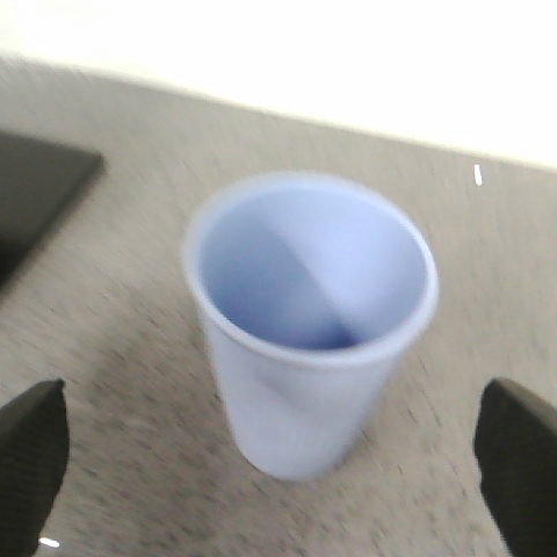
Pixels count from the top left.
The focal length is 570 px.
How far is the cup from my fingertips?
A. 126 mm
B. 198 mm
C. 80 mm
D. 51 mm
A
